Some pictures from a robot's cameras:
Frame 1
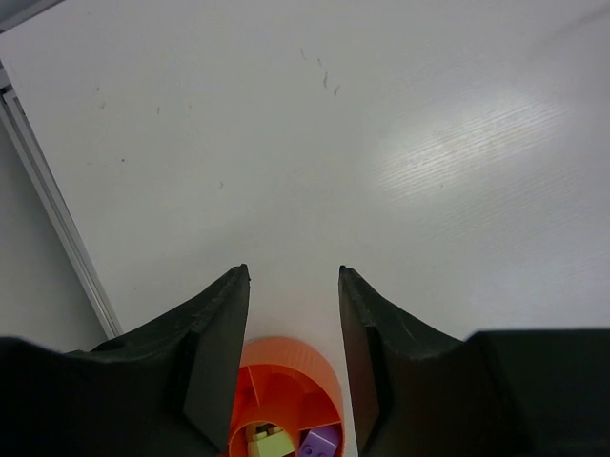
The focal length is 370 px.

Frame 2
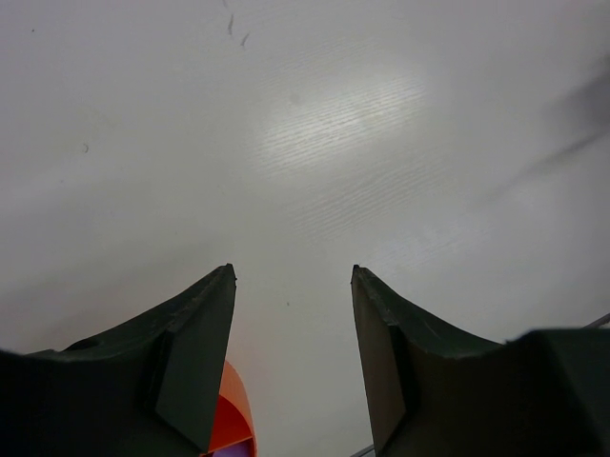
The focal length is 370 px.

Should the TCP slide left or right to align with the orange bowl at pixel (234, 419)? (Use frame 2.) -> From what I can see, left.
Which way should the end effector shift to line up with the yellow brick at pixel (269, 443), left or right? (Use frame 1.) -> Left for the yellow brick at pixel (269, 443).
